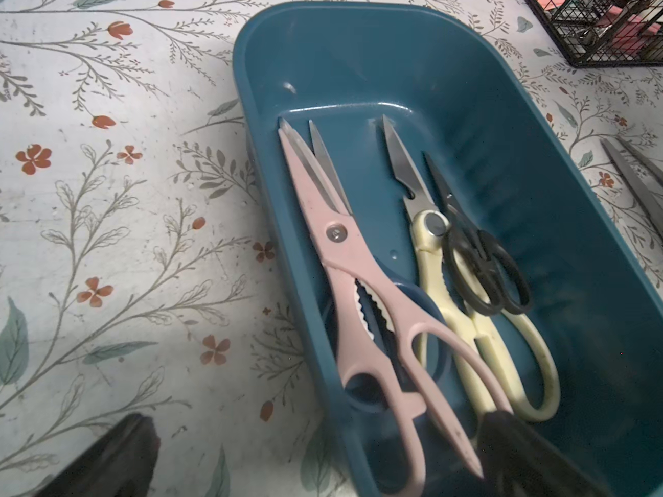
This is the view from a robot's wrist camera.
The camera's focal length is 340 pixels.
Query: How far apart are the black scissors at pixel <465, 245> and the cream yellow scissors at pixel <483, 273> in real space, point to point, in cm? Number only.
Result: 1.7
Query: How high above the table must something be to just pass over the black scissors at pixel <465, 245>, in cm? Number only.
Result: 2.6
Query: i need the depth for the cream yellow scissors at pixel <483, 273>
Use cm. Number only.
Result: 19.5
